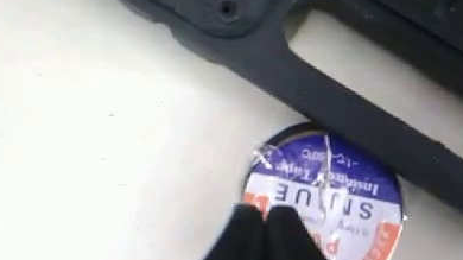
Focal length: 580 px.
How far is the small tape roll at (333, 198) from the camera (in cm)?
18.5
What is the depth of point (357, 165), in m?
0.188
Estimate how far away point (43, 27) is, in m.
0.197
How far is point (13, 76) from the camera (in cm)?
19.4
